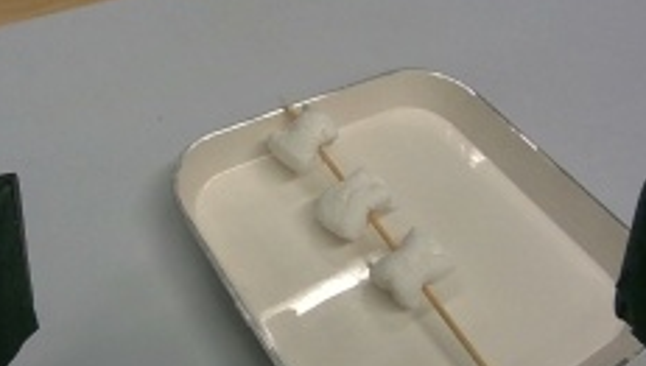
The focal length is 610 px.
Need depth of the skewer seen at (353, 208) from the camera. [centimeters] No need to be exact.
23 centimeters.
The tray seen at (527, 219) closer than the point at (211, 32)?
Yes.
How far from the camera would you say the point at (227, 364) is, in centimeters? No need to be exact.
20 centimeters.
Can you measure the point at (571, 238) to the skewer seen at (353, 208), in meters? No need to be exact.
0.10 meters.
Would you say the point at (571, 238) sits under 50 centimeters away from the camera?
Yes.
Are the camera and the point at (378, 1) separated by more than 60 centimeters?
No.
